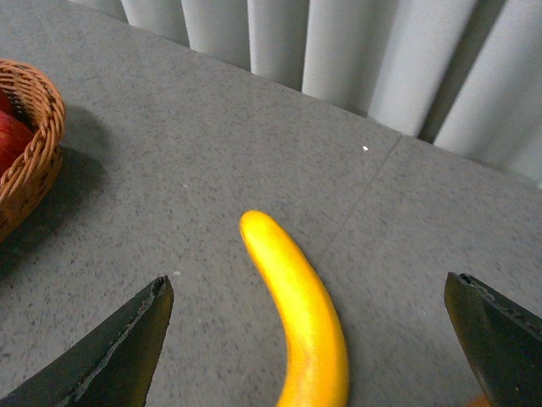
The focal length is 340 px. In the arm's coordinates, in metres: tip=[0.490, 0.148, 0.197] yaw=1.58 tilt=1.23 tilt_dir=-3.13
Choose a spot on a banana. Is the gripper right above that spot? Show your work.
Banana: pixel (317, 372)
Where the gripper would land: (286, 387)
Gap right in the image ~ 0.018 m
Gap up in the image ~ 0.007 m
Image right, in the arm's axes = (cos(yaw), sin(yaw)) = (cos(1.58), sin(1.58)) = (-0.009, 1.000)
Image up, in the arm's axes = (-sin(yaw), cos(yaw)) = (-1.000, -0.009)
Move = gap right * image right + gap up * image up = 0.018 * (-0.009, 1.000) + 0.007 * (-1.000, -0.009) = (-0.007, 0.018) m
Target = tip + move = (0.490, 0.148) + (-0.007, 0.018) = (0.483, 0.166) m
Distance to move = sqrt((-0.007)**2 + 0.018**2) = 0.019 m
Lined up (within 0.02 m)? 0.019 < 0.02, so yes
